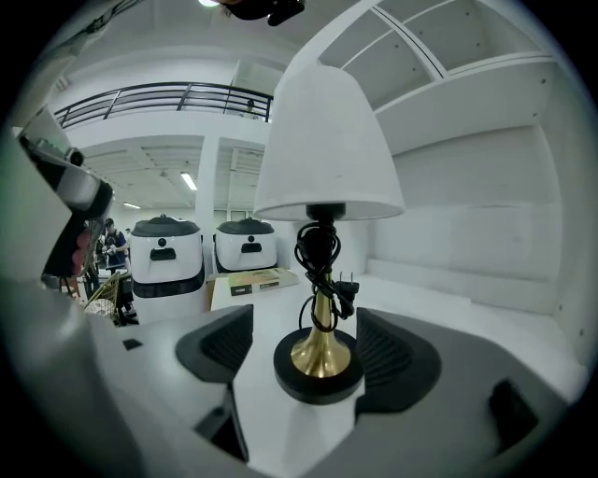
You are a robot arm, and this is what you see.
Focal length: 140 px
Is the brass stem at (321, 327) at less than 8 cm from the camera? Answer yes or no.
no
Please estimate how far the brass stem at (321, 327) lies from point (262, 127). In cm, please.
283.4
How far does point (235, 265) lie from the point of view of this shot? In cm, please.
108.5
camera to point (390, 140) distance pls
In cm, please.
37.2
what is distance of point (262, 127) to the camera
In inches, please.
79.8
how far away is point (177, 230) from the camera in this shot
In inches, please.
30.9
